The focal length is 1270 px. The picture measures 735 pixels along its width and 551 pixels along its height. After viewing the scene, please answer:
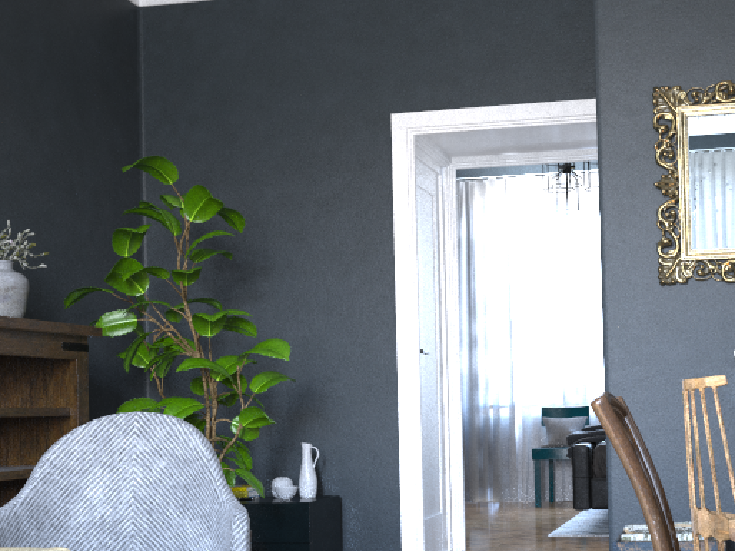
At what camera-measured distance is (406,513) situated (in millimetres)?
6185

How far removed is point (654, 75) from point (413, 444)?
2235 millimetres

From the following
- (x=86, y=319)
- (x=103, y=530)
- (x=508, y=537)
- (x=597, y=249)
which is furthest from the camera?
(x=597, y=249)

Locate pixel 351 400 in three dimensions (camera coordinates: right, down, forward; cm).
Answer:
(-8, 62, 636)

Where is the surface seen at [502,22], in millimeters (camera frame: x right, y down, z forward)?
(670, -1245, 6324)

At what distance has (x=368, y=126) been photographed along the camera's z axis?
647 cm

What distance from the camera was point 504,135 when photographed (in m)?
6.69

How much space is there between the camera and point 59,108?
6046 mm

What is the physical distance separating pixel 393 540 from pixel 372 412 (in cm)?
64

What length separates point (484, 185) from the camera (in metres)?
11.0

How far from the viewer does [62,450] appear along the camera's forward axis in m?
3.23

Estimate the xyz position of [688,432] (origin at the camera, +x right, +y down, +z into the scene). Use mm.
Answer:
(685, 335, 2648)

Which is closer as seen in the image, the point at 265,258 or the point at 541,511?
the point at 265,258

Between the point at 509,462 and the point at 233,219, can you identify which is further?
the point at 509,462

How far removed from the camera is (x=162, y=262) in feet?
22.1

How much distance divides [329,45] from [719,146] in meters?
2.42

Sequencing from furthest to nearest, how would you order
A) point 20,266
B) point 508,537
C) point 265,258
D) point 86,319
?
point 508,537, point 265,258, point 86,319, point 20,266

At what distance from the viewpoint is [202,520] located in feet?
10.4

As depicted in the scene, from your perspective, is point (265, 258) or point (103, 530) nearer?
point (103, 530)

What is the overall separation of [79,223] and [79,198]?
123 mm

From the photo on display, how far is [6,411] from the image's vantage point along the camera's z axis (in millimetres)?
4745

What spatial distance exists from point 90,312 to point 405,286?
151 cm

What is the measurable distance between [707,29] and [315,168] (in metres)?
2.30
